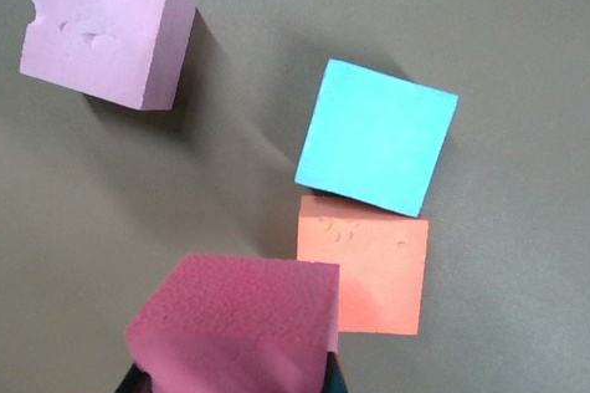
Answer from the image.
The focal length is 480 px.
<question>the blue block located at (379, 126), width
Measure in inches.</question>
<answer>2.4</answer>
